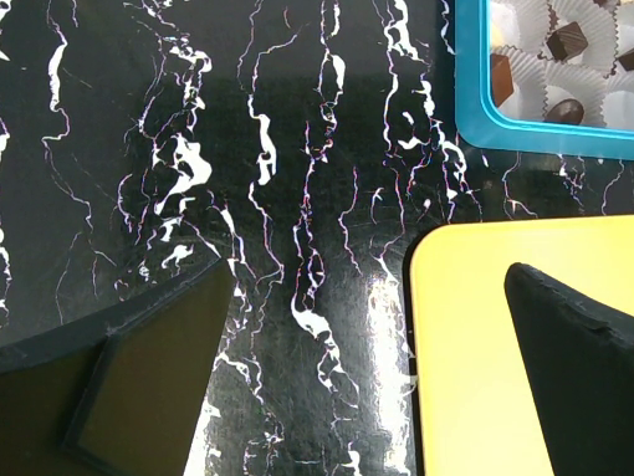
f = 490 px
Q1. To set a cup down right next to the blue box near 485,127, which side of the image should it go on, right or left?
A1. right

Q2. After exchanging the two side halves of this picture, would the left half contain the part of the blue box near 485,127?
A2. yes

